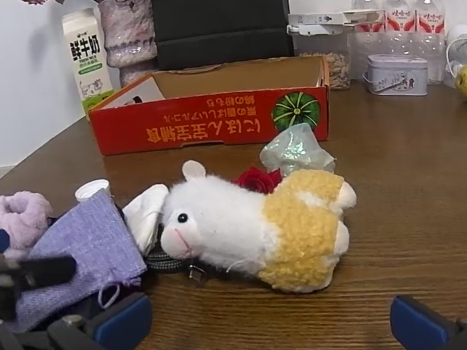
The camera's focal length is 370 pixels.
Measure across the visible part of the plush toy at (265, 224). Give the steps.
Real size ≈ 11.9 cm
Edges: (163, 207), (348, 239)
Apparent size = √((348 − 163)² + (239 − 207)²) = 188 px
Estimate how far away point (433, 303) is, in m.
0.217
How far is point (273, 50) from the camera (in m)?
0.611
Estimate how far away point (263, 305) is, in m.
0.234
